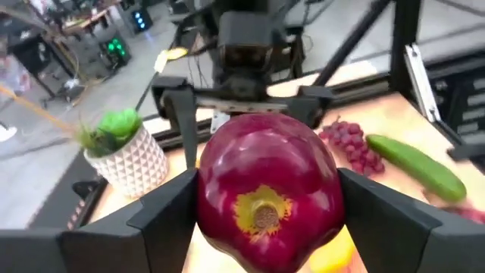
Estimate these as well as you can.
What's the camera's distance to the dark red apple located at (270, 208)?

0.079 m

